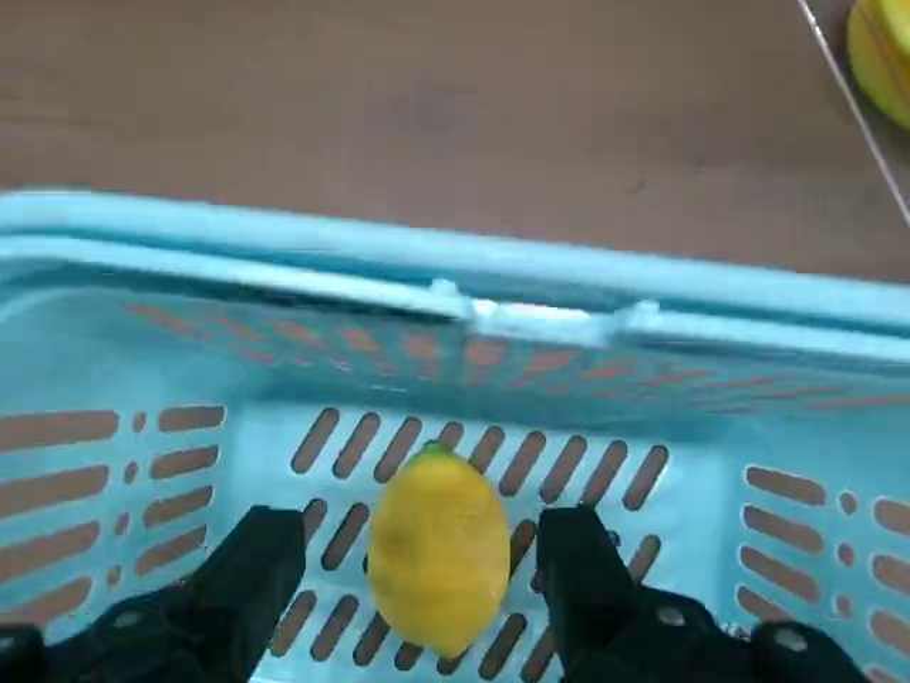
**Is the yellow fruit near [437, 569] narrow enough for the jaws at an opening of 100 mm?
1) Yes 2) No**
1) Yes

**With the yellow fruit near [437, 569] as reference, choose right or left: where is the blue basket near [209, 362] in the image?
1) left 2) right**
1) left

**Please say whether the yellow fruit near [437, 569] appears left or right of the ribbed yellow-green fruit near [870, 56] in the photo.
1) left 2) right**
1) left

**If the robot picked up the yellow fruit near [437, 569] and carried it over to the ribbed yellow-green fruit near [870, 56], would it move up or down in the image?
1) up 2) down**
1) up

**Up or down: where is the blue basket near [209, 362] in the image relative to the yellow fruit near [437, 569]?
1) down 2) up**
2) up

